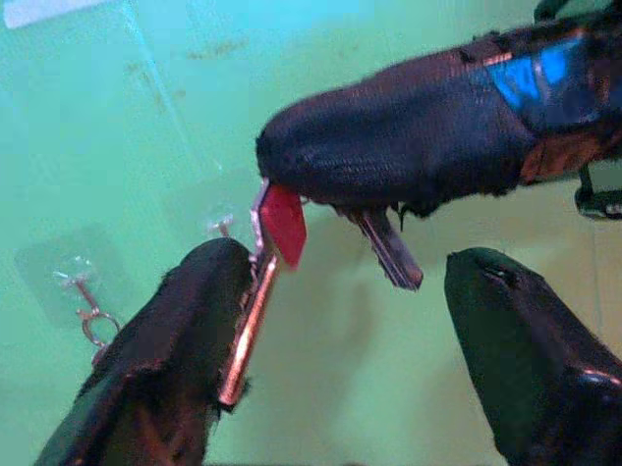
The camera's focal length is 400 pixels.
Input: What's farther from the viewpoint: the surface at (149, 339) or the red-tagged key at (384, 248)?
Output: The red-tagged key at (384, 248).
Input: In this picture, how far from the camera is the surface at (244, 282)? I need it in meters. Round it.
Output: 0.09 meters.
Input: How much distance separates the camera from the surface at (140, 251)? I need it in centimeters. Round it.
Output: 23 centimeters.
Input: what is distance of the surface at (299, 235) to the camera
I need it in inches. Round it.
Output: 4 inches.
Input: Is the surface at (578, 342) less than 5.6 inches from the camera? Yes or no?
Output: Yes.
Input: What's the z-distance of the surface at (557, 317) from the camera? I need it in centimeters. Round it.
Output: 7 centimeters.
